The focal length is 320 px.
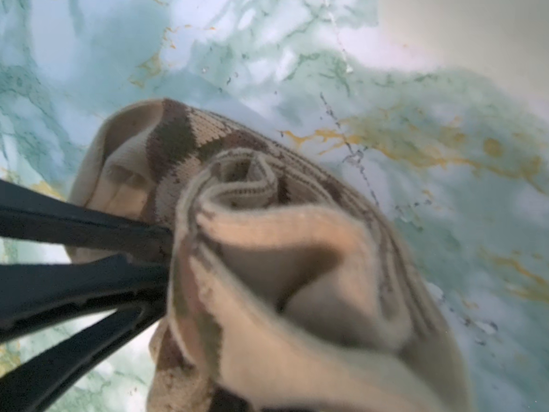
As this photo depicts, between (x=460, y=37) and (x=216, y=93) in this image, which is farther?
(x=216, y=93)

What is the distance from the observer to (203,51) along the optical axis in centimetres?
12.0

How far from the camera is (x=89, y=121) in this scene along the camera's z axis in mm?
143

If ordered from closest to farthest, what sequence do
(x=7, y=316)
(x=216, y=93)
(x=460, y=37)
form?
1. (x=7, y=316)
2. (x=460, y=37)
3. (x=216, y=93)

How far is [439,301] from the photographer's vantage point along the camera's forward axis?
0.335ft

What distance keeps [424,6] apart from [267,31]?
51 mm

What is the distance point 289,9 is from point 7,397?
139 mm

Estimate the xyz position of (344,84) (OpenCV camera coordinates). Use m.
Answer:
(0.023, -0.039, 0.104)

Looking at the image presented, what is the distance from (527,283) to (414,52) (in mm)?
70

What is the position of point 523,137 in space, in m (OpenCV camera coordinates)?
(0.069, -0.018, 0.091)

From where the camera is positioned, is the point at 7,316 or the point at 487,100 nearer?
the point at 7,316

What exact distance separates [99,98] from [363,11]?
120 mm

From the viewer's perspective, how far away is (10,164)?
0.165 meters

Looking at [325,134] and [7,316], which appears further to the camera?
[325,134]

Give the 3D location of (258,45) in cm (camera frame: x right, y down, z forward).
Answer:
(-0.6, -5.7, 11.2)

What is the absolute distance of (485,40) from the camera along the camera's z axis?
90mm

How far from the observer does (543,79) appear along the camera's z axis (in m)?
0.087

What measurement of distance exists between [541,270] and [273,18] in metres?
0.110

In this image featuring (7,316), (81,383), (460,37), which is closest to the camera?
(7,316)

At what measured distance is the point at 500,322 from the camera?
0.098 metres

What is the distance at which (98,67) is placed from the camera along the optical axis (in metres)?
0.138

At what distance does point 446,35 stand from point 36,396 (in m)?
0.150

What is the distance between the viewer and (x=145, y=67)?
0.425ft
